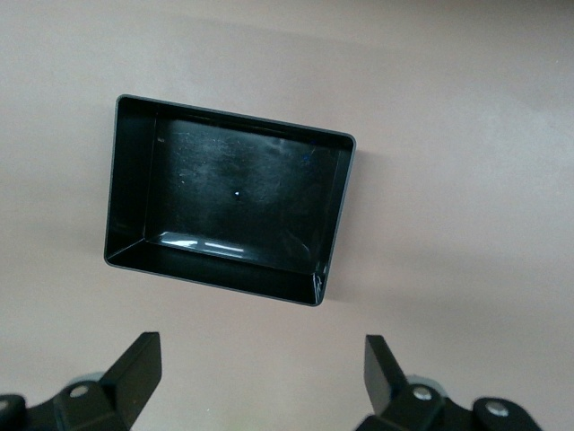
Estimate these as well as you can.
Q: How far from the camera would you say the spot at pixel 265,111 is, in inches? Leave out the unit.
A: 21.5
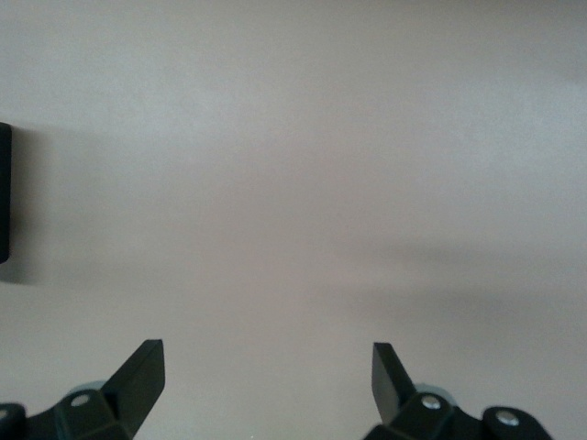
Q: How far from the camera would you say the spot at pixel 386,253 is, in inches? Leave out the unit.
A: 21.5
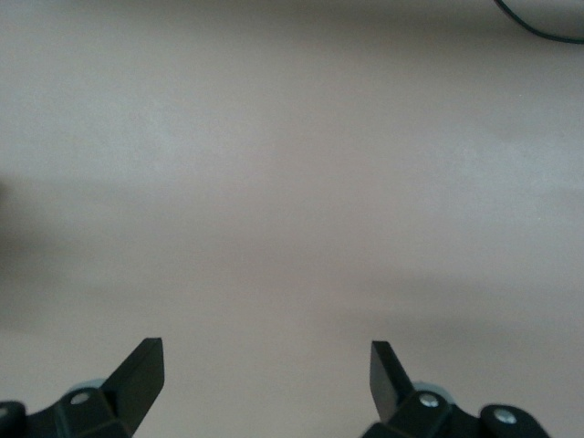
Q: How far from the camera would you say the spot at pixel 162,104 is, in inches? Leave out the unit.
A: 21.4
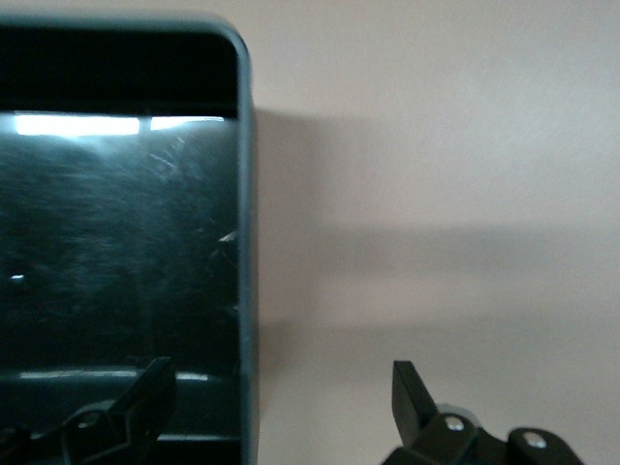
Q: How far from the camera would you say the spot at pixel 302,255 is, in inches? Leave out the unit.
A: 9.4
